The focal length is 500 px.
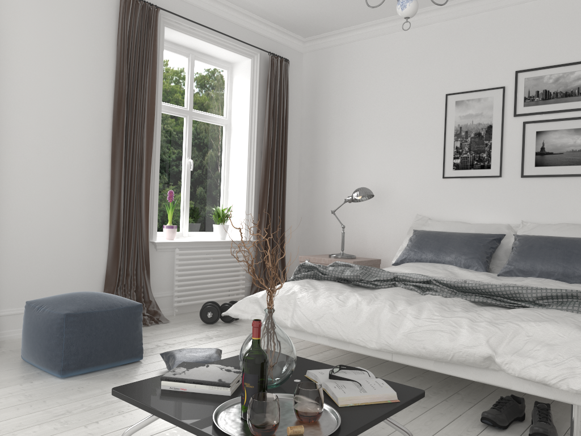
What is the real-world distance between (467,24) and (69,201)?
12.7 feet

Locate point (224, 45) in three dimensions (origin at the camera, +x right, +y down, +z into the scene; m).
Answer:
(-0.67, -1.73, 5.07)

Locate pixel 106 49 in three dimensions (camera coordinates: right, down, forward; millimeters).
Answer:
(-1489, -1365, 4069)

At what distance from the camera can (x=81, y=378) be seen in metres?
2.80

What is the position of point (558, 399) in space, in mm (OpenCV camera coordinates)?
(1132, 766, 2125)

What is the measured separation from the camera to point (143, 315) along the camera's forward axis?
4.17m

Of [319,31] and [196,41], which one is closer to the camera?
[196,41]

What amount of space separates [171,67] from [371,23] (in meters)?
2.14

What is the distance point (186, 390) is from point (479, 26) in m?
4.29

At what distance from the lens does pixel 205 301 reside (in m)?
4.81

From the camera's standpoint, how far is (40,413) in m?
2.30

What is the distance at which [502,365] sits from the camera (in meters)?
2.17

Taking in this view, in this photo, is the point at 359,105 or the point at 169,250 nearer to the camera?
the point at 169,250

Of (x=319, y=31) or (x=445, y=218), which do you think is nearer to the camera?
(x=445, y=218)

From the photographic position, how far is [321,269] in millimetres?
3367

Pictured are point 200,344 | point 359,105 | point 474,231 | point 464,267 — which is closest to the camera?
point 200,344

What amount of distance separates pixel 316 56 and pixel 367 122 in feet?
3.63

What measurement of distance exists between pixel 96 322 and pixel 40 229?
123cm

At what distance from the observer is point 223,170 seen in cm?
554

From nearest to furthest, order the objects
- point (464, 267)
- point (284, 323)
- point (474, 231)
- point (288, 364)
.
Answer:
1. point (288, 364)
2. point (284, 323)
3. point (464, 267)
4. point (474, 231)

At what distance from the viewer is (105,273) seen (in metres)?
4.12

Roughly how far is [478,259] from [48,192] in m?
3.32

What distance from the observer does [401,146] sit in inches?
202
